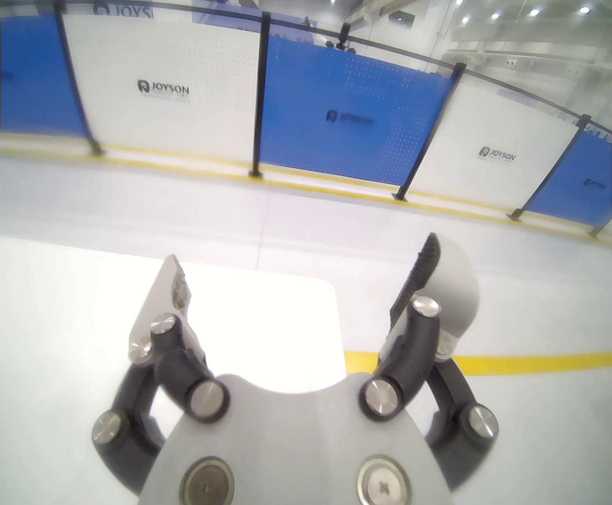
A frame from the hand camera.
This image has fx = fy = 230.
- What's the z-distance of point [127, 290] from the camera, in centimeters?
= 39.5
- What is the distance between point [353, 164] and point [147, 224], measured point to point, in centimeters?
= 168.6
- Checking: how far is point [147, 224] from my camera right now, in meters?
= 1.409
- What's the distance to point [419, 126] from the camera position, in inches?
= 74.3
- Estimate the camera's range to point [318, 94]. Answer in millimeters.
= 1731
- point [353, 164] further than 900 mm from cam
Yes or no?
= yes
